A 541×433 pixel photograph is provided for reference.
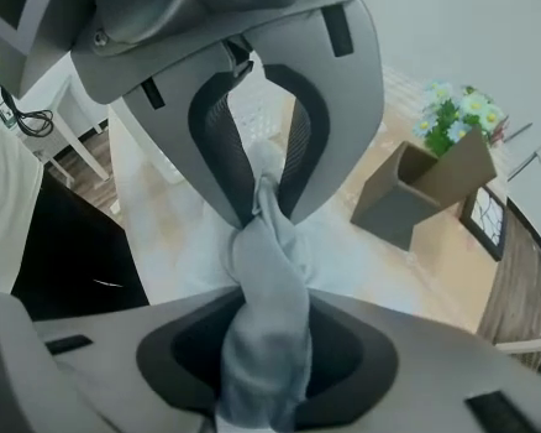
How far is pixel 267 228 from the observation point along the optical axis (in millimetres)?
94

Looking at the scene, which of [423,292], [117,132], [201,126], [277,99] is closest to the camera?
[201,126]

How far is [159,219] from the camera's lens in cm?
24.1

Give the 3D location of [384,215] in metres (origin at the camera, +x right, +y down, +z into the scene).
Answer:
(0.129, 0.002, 0.192)

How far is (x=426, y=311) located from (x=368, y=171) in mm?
219

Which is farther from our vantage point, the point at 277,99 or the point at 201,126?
the point at 277,99

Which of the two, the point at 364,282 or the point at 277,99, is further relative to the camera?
the point at 277,99

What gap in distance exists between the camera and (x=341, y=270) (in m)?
0.211

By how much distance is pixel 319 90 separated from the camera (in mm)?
66

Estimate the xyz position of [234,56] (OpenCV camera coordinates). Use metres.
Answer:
(-0.016, -0.066, 0.060)

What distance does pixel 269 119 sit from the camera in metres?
0.272

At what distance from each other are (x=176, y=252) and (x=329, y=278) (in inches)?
7.34

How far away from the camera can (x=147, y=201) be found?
25.5 centimetres

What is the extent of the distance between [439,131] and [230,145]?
242 mm

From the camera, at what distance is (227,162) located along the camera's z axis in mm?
103

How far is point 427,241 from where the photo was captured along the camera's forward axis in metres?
0.220

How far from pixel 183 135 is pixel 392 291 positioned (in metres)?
0.256

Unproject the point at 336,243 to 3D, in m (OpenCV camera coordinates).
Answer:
(0.082, 0.034, 0.227)

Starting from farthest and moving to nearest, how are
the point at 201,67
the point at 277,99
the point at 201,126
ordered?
the point at 277,99, the point at 201,126, the point at 201,67

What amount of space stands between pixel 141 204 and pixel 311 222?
0.829 feet

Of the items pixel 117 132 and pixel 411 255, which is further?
pixel 117 132

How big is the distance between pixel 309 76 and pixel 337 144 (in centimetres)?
3.6

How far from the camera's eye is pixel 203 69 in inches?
2.38
